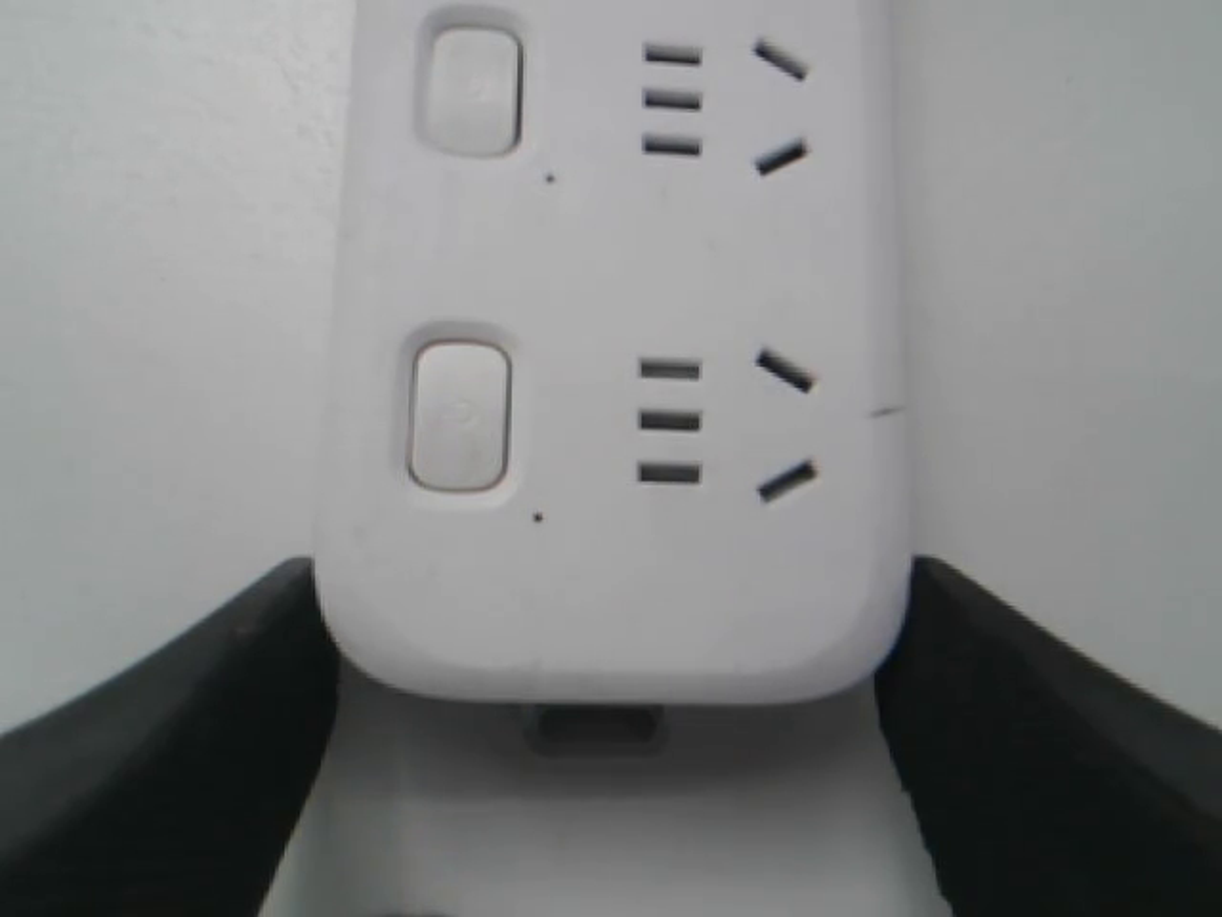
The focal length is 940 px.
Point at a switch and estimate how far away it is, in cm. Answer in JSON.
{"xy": [461, 392], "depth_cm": 11.0}
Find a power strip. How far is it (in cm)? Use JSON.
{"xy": [613, 453], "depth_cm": 11.0}
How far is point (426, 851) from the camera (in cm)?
12.3
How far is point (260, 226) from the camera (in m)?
0.138
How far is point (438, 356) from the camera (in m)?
0.111
